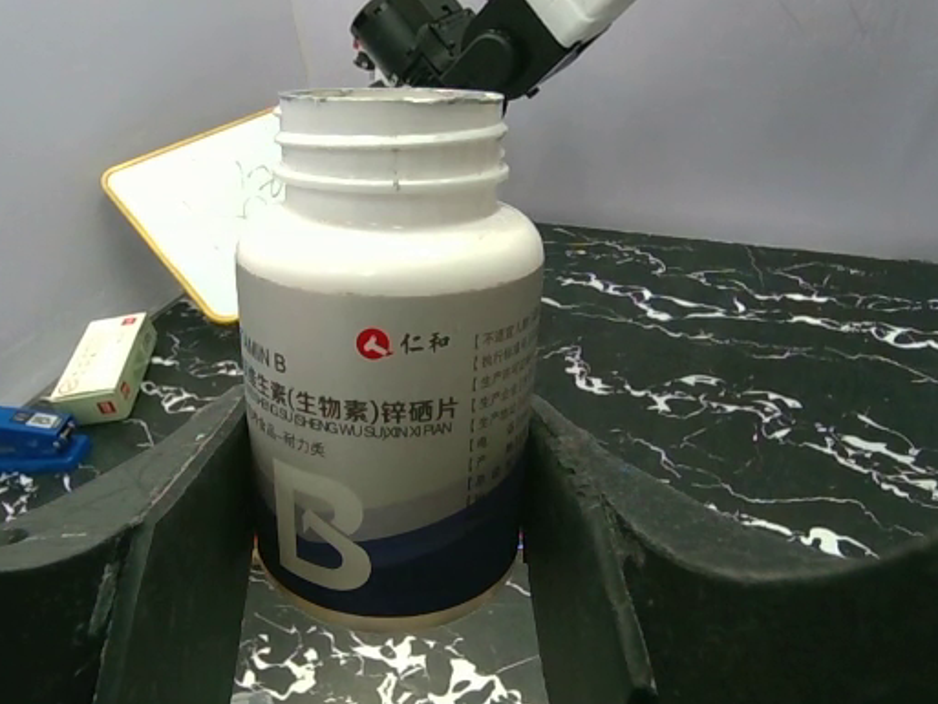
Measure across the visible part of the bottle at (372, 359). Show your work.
Real size ~ 4.6 cm
Edge pixels: (244, 359), (534, 359)
Apparent size = 534 - 244 = 290 px
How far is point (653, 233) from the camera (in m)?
0.755
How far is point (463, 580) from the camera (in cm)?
11.8
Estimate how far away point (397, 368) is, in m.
0.101
